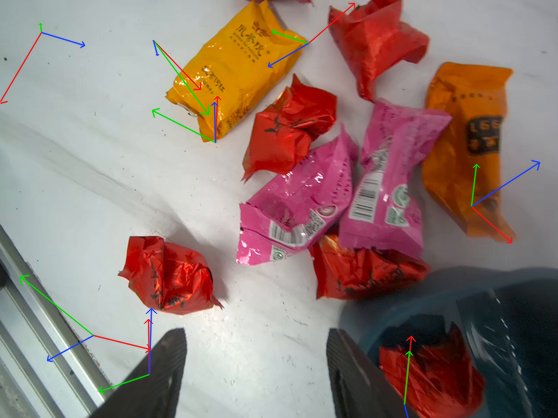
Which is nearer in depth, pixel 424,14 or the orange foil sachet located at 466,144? Looks like the orange foil sachet located at 466,144.
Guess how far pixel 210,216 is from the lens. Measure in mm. It's 206 mm away.
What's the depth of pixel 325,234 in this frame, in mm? Looks like 192 mm.
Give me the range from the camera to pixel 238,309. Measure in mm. Looks like 205 mm.
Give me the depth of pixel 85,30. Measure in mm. Around 205 mm.
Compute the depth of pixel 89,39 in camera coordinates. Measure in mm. It's 205 mm away.
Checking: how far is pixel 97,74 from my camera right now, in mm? I'd say 205 mm.
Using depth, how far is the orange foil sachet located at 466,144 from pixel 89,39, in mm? 335 mm
